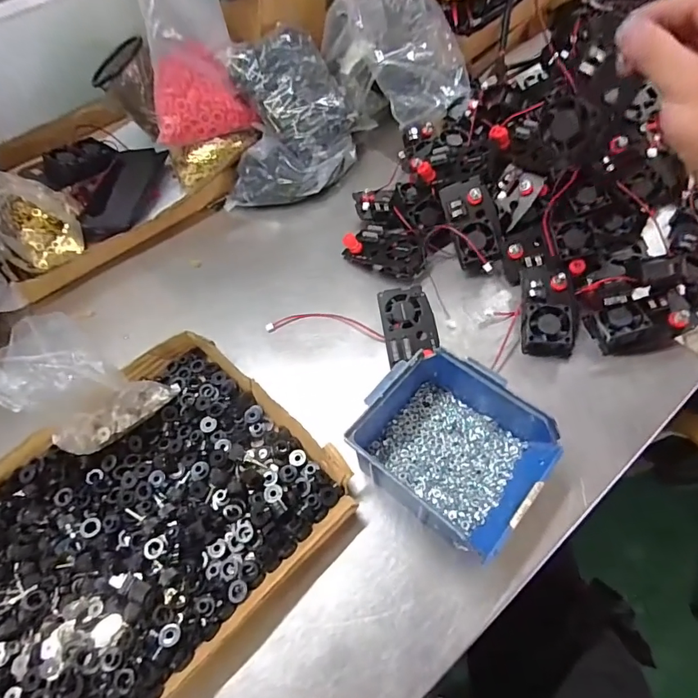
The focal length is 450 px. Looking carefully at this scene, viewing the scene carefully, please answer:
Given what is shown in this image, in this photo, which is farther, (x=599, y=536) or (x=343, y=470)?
(x=599, y=536)

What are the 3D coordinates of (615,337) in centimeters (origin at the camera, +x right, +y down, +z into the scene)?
(26.1, -1.1, 44.0)

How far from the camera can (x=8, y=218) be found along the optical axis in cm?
51.3

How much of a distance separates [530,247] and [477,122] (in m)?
0.214

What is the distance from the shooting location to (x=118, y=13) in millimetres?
593

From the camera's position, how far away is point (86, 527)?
376 mm

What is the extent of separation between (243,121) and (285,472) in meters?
0.455

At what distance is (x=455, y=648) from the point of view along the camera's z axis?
0.333m

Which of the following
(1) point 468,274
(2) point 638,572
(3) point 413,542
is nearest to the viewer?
(3) point 413,542

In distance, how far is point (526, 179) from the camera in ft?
1.668

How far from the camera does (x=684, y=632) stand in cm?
94.4

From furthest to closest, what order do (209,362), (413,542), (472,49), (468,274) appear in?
(472,49)
(468,274)
(209,362)
(413,542)

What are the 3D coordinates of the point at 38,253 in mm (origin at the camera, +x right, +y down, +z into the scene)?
(-365, -113, 529)

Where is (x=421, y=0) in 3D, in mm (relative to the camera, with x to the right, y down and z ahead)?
(97, -465, 601)

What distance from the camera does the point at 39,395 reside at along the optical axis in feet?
1.194

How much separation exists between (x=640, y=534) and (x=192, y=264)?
3.701 ft

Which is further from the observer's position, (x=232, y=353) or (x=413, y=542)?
(x=232, y=353)

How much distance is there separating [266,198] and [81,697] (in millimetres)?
521

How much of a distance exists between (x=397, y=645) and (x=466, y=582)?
0.070 m

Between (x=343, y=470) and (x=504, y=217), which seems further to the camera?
(x=504, y=217)

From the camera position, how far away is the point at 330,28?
573 mm

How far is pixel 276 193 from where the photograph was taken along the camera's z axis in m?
0.575

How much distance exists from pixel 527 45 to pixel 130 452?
3.135 feet
